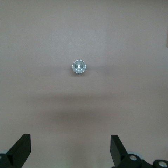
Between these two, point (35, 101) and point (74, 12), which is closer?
point (74, 12)

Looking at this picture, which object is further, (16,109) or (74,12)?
(16,109)

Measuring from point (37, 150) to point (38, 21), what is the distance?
0.596 metres

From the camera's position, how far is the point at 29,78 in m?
0.589

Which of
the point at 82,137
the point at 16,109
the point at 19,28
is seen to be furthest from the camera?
the point at 82,137

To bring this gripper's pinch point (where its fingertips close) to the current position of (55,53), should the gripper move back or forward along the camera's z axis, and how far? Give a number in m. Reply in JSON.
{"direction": "forward", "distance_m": 0.414}

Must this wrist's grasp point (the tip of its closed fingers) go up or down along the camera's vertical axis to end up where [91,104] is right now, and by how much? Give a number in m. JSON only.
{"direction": "down", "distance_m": 0.028}

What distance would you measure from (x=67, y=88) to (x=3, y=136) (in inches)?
15.17

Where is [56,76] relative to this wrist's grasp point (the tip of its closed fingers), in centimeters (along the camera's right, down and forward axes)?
(-10.6, -9.9, 43.0)

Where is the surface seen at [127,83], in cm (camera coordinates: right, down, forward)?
(19.4, -0.1, 61.6)

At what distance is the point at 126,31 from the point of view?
57.7cm

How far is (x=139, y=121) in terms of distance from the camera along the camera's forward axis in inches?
25.64

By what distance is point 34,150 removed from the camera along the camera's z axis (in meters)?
0.648

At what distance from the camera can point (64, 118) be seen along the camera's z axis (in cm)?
62.9

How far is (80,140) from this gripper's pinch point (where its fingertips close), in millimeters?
532

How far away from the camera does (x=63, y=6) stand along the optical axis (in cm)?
54.8

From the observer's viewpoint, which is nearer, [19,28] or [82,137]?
[19,28]

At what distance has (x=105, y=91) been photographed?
0.617 m

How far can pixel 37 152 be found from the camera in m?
0.650

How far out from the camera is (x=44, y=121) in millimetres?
627

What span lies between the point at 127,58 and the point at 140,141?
40.9 centimetres

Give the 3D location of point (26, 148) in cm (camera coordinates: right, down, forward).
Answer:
(-6.1, 6.9, 14.0)

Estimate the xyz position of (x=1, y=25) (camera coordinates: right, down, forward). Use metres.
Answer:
(-0.340, -0.243, 0.547)

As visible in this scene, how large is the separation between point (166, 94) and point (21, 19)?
71.4 cm

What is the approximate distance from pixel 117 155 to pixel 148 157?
0.706m

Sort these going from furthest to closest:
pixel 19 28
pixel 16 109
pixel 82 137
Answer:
pixel 82 137, pixel 16 109, pixel 19 28

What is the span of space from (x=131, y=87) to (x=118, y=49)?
17.9 cm
